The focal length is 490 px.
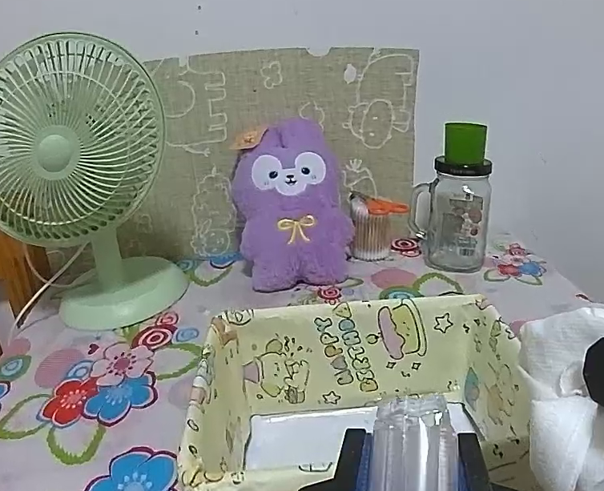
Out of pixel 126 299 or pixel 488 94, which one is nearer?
pixel 126 299

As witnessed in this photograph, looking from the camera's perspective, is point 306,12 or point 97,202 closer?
point 97,202

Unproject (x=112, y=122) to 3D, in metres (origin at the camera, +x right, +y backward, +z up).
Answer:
(-0.182, -0.435, 0.118)

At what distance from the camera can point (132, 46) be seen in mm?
603

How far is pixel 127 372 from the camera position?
17.71 inches

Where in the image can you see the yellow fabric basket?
[233,391]

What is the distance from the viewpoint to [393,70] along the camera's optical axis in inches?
25.65

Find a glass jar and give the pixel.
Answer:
(461, 215)

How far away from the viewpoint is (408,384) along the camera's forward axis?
34.8 cm

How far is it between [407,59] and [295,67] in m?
0.155

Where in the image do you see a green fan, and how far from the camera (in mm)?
[69,175], 431 mm

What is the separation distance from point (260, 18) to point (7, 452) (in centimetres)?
57.0

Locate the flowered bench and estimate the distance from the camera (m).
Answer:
(81, 399), 0.412 m

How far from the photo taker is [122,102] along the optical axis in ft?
1.434

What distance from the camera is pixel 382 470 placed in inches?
3.60

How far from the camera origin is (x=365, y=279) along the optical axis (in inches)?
23.60

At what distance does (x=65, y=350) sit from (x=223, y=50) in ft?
1.365

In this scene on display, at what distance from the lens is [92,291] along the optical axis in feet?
1.888

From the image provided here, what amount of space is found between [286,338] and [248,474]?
0.486ft

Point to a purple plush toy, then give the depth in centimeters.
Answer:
(293, 207), 58.0 centimeters

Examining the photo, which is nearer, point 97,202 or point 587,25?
point 97,202

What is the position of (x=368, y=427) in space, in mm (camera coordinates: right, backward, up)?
(46, -333, -130)
